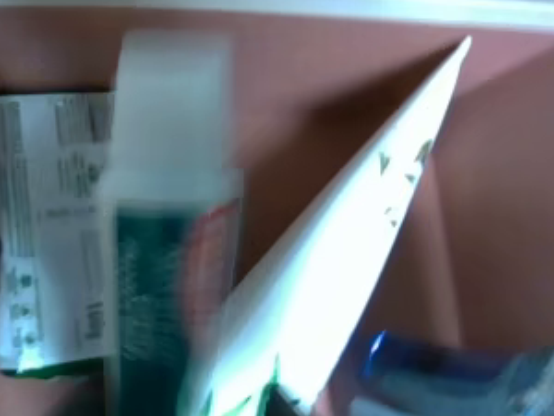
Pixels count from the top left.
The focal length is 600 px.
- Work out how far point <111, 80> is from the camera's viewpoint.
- About 0.187 meters.
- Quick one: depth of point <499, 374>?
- About 0.166 meters.
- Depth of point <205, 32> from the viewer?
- About 0.168 meters.
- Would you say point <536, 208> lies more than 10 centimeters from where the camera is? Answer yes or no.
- Yes.
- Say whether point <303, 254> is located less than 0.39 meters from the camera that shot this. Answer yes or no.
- Yes.
